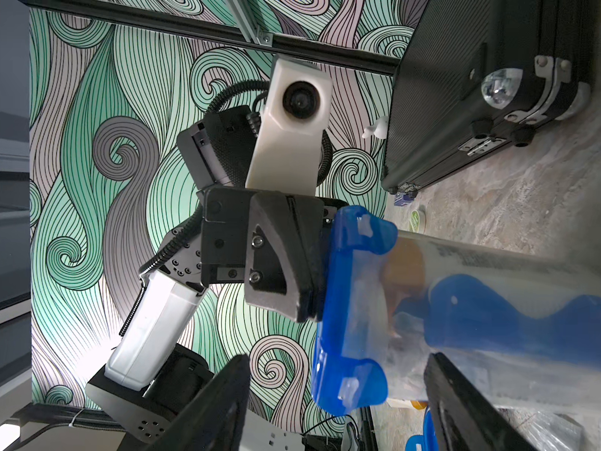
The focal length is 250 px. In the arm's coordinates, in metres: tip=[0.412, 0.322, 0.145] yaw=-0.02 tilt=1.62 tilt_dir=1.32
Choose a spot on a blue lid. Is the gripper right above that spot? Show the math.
Blue lid: pixel (376, 233)
Where the gripper would land: (374, 375)
Gap right in the picture ~ 0.045 m
Gap up in the picture ~ 0.024 m
Picture right, in the arm's axes = (cos(yaw), sin(yaw)) = (cos(-0.02), sin(-0.02)) = (1.000, -0.020)
Picture up, in the arm's axes = (-sin(yaw), cos(yaw)) = (0.020, 1.000)
Move = gap right * picture right + gap up * picture up = 0.045 * (1.000, -0.020) + 0.024 * (0.020, 1.000) = (0.045, 0.023) m
New position = tip + move = (0.412, 0.322) + (0.045, 0.023) = (0.457, 0.345) m
Distance to move = sqrt(0.045**2 + 0.023**2) = 0.051 m
Lined up (within 0.02 m)? 0.051 >= 0.02, so no
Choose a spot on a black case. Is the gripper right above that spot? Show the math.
Black case: pixel (471, 38)
Where the gripper would land: (374, 375)
Gap right in the picture ~ 0.174 m
Gap up in the picture ~ 0.141 m
Picture right, in the arm's axes = (cos(yaw), sin(yaw)) = (cos(-0.02), sin(-0.02)) = (1.000, -0.020)
Picture up, in the arm's axes = (-sin(yaw), cos(yaw)) = (0.020, 1.000)
Move = gap right * picture right + gap up * picture up = 0.174 * (1.000, -0.020) + 0.141 * (0.020, 1.000) = (0.177, 0.138) m
New position = tip + move = (0.412, 0.322) + (0.177, 0.138) = (0.589, 0.460) m
Distance to move = sqrt(0.177**2 + 0.138**2) = 0.224 m
Lined up (within 0.02 m)? 0.224 >= 0.02, so no
